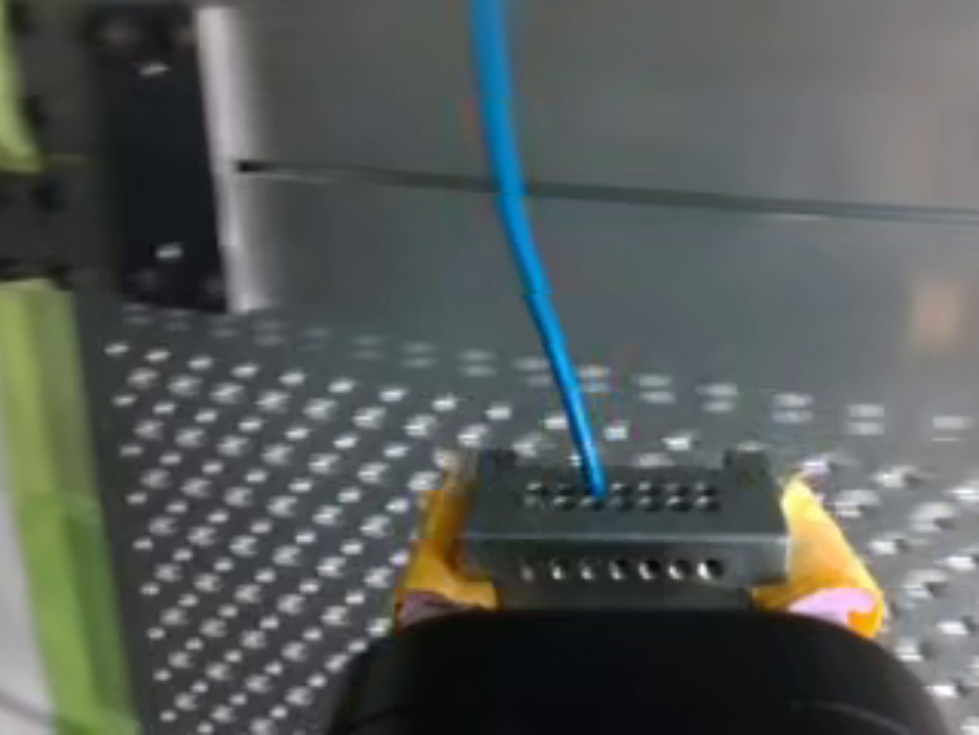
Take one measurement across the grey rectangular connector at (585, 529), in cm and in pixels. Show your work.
True size ≈ 4.0 cm
Edge pixels: (463, 529), (784, 529)
Apparent size = 784 − 463 = 321 px
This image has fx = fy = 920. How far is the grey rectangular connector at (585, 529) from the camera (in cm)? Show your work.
Depth = focal length × true size ÷ apparent size = 920 × 4.0 ÷ 321 = 11.5 cm
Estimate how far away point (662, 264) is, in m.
0.258
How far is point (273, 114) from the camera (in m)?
0.293
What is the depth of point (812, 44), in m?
0.229
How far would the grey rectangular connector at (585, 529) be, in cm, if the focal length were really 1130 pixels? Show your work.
Depth = focal length × true size ÷ apparent size = 1130 × 4.0 ÷ 321 = 14.1 cm
